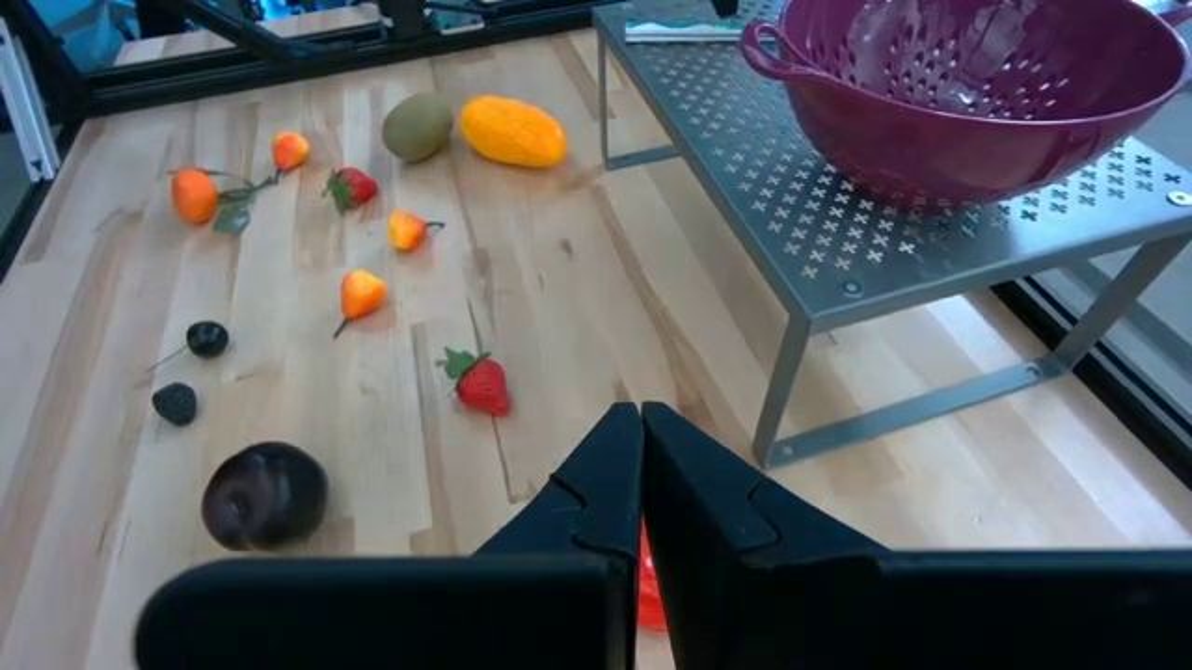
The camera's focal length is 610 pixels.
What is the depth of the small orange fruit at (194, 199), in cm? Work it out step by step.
Real span ~ 4.6 cm
Endpoints: (194, 168), (194, 224)
Apparent span = 224 - 168 = 56 px
Distance from the camera = focal length * real span / apparent span = 610 * 4.6 / 56 = 50.1 cm
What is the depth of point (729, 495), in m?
0.070
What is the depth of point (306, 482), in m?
0.319
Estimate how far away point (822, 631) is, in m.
0.042
